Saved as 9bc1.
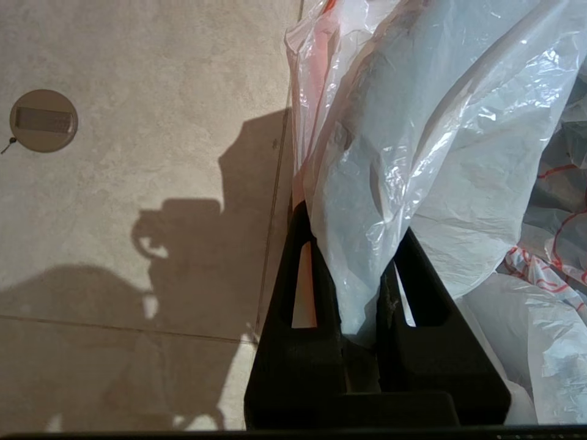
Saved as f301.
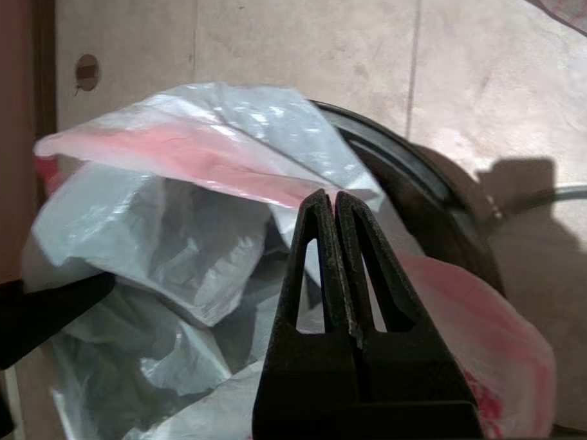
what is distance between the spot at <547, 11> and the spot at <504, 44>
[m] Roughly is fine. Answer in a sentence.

Taking depth into account, the spot at <547, 11> and the spot at <504, 44> are 0.04 metres apart.

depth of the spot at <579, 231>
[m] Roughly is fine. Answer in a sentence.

The depth of the spot at <579, 231> is 0.38 metres.

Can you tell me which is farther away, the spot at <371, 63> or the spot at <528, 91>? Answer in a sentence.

Between the spot at <528, 91> and the spot at <371, 63>, the one that lies farther from the camera is the spot at <371, 63>.

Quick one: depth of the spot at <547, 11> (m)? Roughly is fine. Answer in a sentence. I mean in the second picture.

The spot at <547, 11> sits 0.38 metres from the camera.

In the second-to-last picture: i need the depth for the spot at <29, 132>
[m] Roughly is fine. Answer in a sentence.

The camera's distance to the spot at <29, 132> comes out to 0.38 metres.

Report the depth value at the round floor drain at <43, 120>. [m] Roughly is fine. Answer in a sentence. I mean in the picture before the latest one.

The depth of the round floor drain at <43, 120> is 0.38 metres.

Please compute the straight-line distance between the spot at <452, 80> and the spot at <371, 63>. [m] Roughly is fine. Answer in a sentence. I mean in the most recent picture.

The actual distance between the spot at <452, 80> and the spot at <371, 63> is close to 0.09 metres.

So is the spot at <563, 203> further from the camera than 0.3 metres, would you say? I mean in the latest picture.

Yes.

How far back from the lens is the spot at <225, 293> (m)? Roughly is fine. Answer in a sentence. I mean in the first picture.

The depth at the spot at <225, 293> is 0.38 metres.

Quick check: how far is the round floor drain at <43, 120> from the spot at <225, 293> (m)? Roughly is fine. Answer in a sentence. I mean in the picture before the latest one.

The distance separating the round floor drain at <43, 120> and the spot at <225, 293> is roughly 0.24 metres.

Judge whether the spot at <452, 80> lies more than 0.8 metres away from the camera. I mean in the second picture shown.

No.

